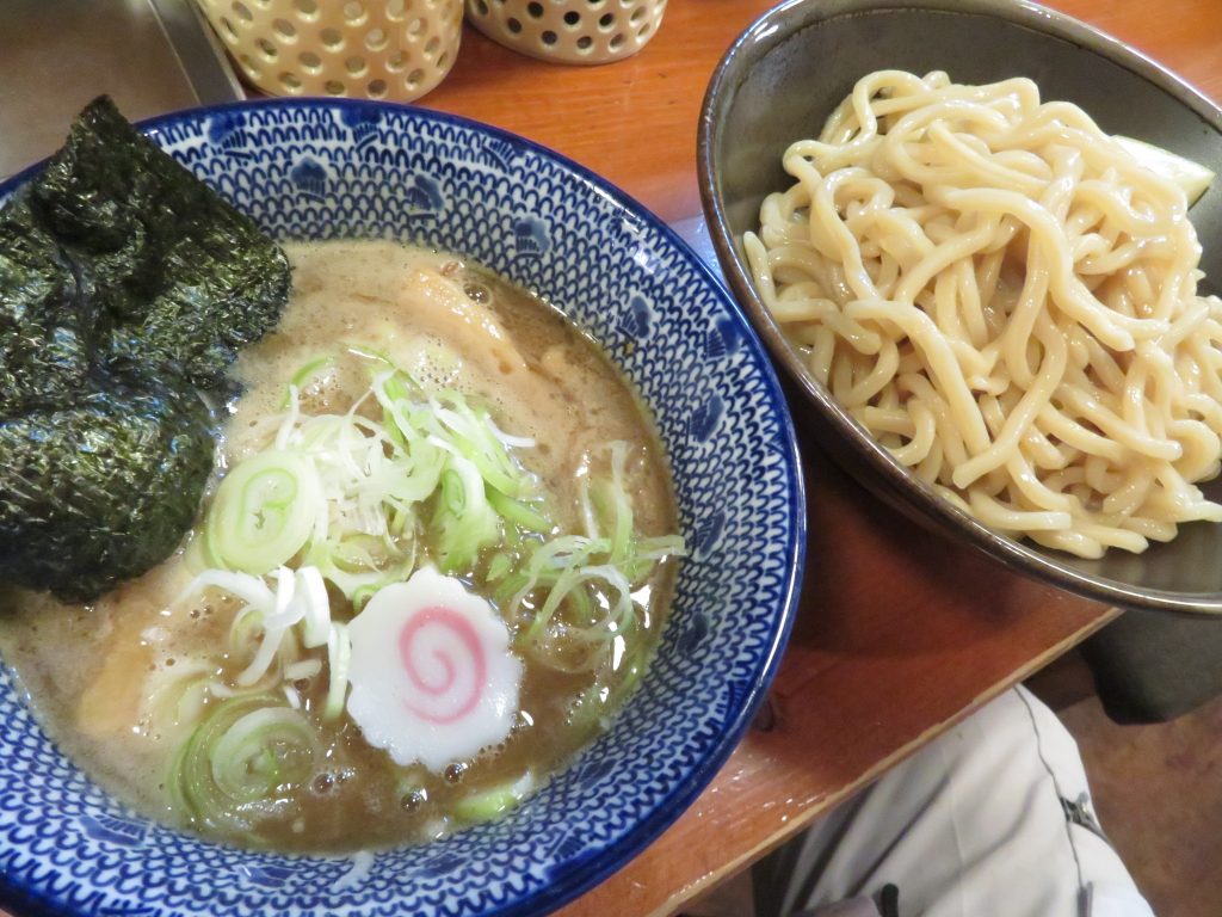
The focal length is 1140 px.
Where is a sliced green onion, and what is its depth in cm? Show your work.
Position in the image: (240, 763)
Opposite edges: (174, 812), (302, 715)
Span in pixels = √((302 − 174)² + (812 − 715)²) = 161 px
Actual span ≈ 3.2 cm
Depth = focal length × actual span / span in pixels = 1140 × 3.2 / 161 = 22.7 cm
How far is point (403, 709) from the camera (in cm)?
23.7
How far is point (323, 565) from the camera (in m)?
0.247
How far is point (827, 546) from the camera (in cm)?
29.3
